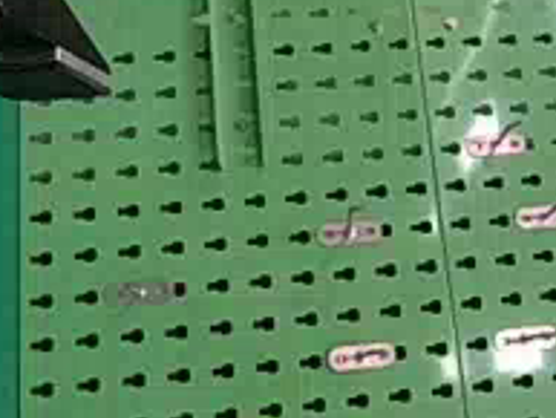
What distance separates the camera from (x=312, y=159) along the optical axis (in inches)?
34.38

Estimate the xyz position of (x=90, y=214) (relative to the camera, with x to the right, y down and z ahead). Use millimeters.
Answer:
(-243, 10, 881)

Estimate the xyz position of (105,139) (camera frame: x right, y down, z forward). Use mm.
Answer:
(-227, -90, 898)

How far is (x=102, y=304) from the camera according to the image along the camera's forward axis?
0.83 m

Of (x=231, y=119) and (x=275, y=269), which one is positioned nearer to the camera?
(x=275, y=269)

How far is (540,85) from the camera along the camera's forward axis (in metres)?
0.89

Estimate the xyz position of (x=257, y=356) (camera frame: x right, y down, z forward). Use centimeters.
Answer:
(-2.4, 19.0, 80.3)

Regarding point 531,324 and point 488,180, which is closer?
point 531,324

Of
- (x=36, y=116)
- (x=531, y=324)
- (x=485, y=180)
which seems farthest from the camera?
(x=36, y=116)

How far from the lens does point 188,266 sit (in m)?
0.84

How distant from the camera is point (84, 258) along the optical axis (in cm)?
86.9

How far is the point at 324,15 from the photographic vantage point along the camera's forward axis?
0.93m

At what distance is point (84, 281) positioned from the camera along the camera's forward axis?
846mm

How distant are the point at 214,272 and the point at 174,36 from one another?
1.131 ft

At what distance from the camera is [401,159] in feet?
2.84

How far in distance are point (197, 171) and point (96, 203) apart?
13.7 cm

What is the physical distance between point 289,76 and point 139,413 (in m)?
0.50

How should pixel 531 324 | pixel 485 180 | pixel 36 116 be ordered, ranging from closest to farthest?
pixel 531 324
pixel 485 180
pixel 36 116

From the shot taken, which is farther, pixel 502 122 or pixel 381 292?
pixel 502 122

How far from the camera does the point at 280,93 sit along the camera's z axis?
35.62 inches

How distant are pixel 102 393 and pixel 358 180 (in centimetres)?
43.0

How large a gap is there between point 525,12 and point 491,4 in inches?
2.13

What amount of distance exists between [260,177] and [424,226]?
9.27 inches
